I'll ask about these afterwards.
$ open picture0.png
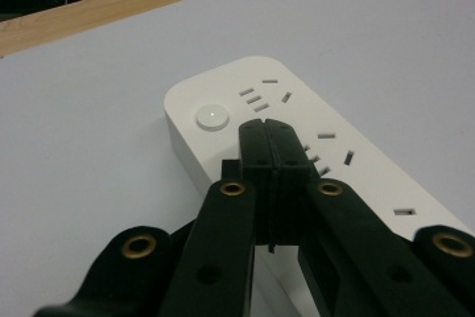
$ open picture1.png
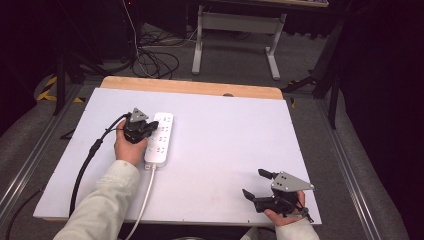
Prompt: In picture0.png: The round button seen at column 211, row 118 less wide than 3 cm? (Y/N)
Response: Y

